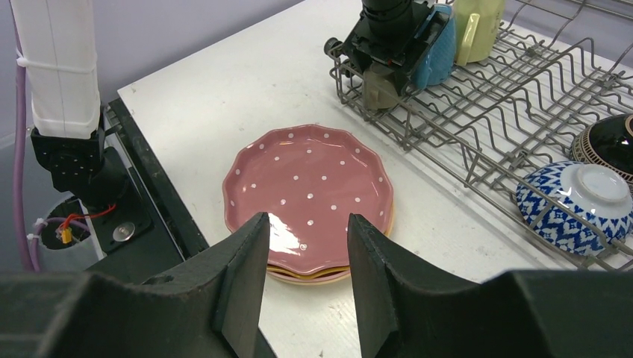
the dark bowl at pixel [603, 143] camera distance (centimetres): 39
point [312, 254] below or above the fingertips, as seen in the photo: below
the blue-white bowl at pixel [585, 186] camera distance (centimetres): 33
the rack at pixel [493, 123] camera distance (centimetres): 49
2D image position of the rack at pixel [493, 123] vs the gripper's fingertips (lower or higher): higher
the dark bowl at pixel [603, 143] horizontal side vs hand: right
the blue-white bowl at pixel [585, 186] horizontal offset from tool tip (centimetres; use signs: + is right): +28
